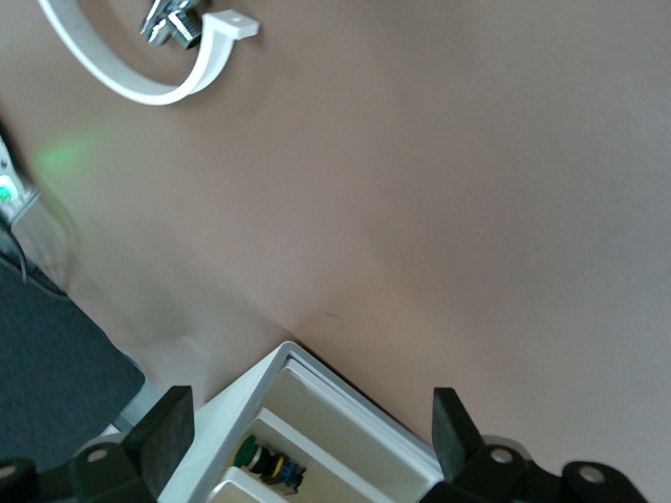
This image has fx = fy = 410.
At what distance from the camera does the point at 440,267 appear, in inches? About 13.0 inches
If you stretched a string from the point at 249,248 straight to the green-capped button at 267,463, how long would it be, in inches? About 9.8 inches
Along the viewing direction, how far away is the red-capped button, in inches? Not in view
